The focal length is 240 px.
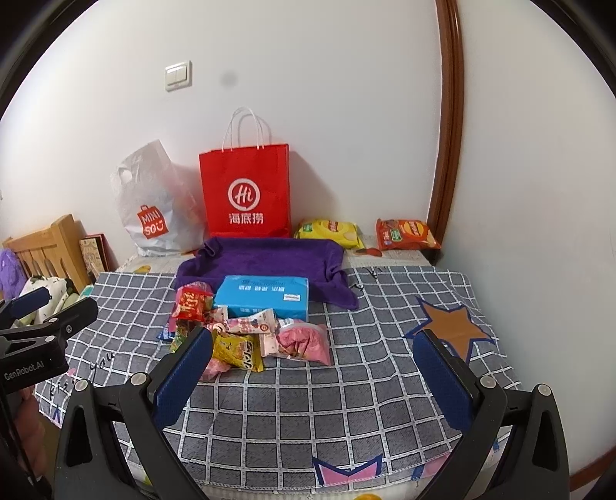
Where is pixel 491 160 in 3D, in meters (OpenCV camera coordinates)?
(0.440, -0.250, 0.422)

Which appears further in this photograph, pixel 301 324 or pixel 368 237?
pixel 368 237

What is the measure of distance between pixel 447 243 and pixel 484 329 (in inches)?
14.78

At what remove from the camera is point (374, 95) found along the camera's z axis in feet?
1.719

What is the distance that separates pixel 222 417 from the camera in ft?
0.777

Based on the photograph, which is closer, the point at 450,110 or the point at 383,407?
the point at 383,407

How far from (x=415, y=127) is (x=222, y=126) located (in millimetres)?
559

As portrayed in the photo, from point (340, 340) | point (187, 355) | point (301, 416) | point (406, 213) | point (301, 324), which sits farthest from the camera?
point (406, 213)

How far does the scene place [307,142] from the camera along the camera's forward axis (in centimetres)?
59.8

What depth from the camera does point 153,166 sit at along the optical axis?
17.98 inches

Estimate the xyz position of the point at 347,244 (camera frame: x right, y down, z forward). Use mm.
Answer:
(92, -48, 633)

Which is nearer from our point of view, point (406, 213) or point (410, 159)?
point (410, 159)

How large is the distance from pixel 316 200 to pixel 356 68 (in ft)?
1.376

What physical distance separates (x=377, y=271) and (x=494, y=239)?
0.312m

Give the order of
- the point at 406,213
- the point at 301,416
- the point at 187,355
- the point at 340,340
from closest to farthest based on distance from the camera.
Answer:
the point at 187,355 → the point at 301,416 → the point at 340,340 → the point at 406,213

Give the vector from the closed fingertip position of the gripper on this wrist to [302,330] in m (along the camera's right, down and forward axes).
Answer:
(-0.015, 0.059, 0.188)

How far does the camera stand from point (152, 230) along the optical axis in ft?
1.794

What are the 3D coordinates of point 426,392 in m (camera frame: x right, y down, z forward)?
(0.158, 0.182, 0.266)

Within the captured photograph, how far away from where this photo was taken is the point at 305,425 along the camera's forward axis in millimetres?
240

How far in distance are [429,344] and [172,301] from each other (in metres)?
0.483

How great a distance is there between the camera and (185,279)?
0.437 m

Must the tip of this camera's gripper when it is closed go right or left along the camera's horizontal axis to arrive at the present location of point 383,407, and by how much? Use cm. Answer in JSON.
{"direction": "right", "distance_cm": 8.9}

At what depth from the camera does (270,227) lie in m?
0.608

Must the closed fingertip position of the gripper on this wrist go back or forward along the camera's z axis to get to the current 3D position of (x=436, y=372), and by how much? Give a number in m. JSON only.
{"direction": "back", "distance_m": 0.051}

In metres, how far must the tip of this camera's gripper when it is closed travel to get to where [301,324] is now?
0.208

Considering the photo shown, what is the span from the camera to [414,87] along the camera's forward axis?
0.502 m

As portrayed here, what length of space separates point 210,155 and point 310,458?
625 millimetres
